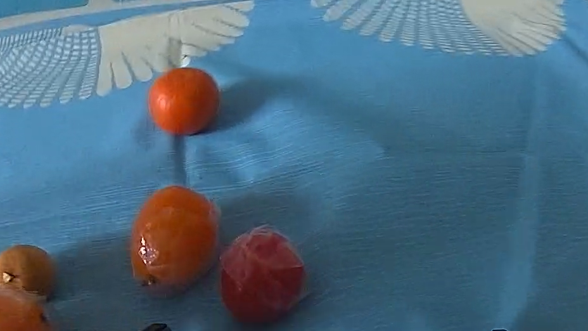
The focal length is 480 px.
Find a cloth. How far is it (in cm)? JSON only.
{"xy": [523, 207], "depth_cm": 20.2}
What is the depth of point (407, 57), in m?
0.300
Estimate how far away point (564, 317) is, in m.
0.160
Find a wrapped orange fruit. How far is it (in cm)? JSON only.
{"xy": [4, 328], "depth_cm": 12.2}
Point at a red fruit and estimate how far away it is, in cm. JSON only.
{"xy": [262, 274], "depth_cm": 15.2}
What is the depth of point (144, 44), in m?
0.310
